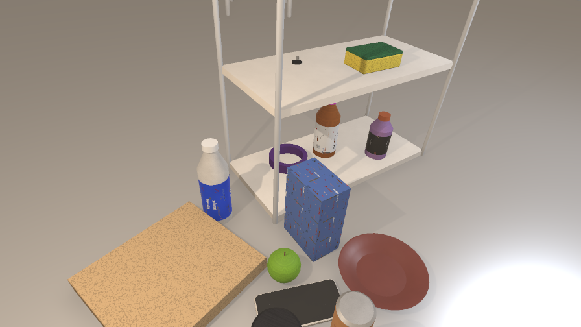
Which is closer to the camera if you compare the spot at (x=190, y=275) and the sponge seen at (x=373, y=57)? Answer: spot at (x=190, y=275)
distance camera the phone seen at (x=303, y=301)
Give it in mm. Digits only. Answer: 570
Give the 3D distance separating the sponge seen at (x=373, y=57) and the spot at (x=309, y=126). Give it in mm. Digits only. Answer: 392
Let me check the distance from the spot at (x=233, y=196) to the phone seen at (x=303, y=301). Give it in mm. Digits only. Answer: 305
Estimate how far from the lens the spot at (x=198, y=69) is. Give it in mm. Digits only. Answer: 1366
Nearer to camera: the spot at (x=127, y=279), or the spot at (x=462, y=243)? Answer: spot at (x=127, y=279)
